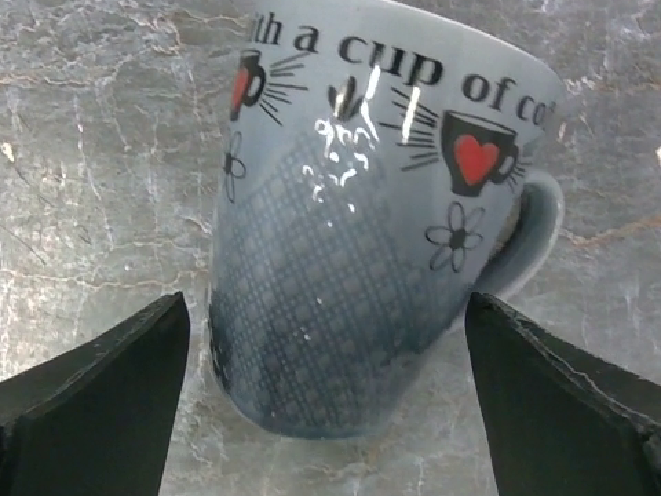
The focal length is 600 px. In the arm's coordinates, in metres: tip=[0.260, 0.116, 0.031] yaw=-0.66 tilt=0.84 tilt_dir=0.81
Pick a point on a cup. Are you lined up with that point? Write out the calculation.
Cup: at (394, 117)
Where the gripper would land if it went straight down: (326, 307)
Gap right in the image ≈ 0.008 m
Gap up in the image ≈ 0.040 m
Image right, in the arm's axes = (cos(yaw), sin(yaw)) = (cos(-0.66), sin(-0.66)) = (0.790, -0.613)
Image up, in the arm's axes = (-sin(yaw), cos(yaw)) = (0.613, 0.790)
Move = gap right · image right + gap up · image up = 0.008 · (0.790, -0.613) + 0.040 · (0.613, 0.790) = (0.031, 0.027) m
New position = tip + move = (0.260, 0.116) + (0.031, 0.027) = (0.291, 0.143) m
Distance to move = √(0.031² + 0.027²) = 0.041 m
Lined up (within 0.02 m)? 0.041 ≥ 0.02, so no
